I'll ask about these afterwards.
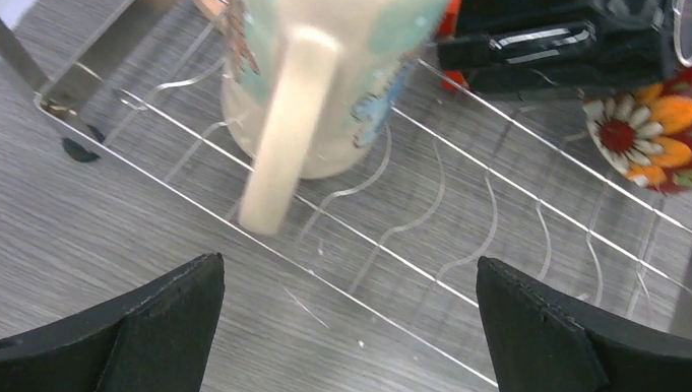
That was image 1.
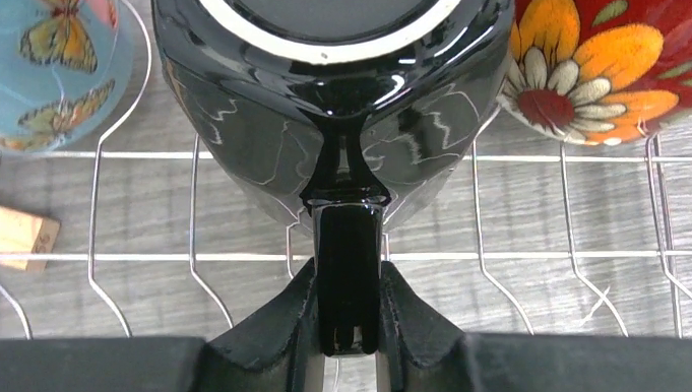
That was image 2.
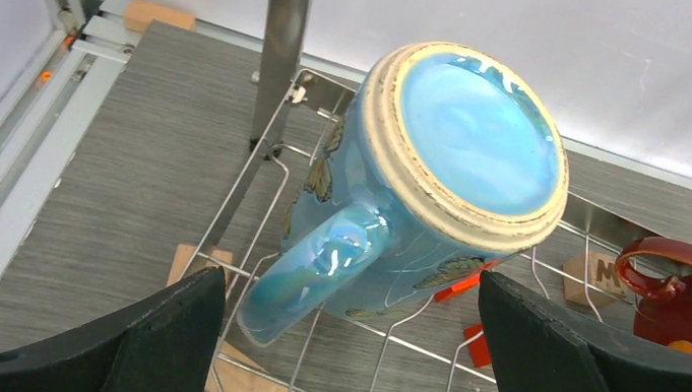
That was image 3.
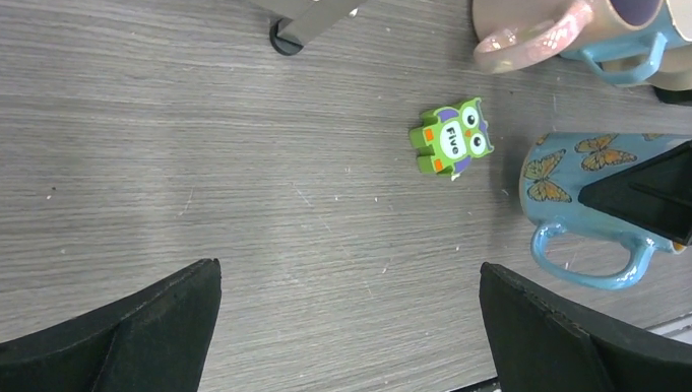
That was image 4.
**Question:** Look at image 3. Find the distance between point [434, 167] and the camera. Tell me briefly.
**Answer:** Maybe 12.9 cm.

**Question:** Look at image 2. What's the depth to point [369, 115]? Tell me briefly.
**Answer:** Estimated at 8.8 cm.

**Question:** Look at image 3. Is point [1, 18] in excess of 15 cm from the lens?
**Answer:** yes

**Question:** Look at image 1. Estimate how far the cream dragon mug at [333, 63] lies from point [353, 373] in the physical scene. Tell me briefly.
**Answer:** Roughly 19.5 cm.

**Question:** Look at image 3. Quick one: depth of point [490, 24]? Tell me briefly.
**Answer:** I'd say 34.9 cm.

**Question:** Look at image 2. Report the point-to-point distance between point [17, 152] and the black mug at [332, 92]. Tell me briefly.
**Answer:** It comes to 14.6 cm.

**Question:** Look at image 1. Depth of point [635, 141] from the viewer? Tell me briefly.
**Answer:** The depth is 26.2 cm.

